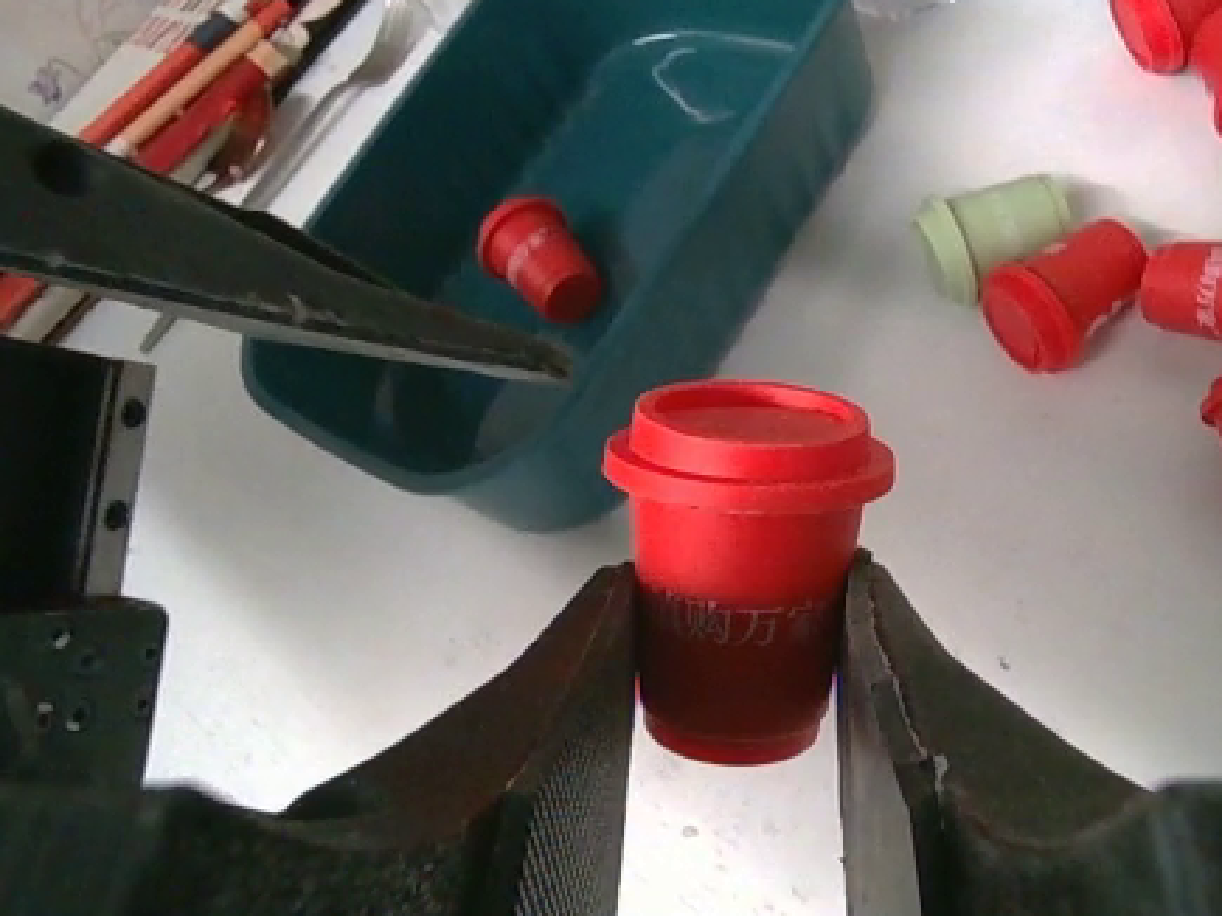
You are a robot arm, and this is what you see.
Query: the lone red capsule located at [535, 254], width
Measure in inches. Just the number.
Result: 1.1
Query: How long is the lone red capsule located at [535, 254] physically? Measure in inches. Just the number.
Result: 2.1
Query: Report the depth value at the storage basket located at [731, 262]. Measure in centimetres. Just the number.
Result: 35.6
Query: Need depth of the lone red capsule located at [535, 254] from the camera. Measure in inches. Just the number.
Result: 15.8
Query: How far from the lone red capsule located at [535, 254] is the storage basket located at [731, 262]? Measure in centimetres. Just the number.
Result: 8.7
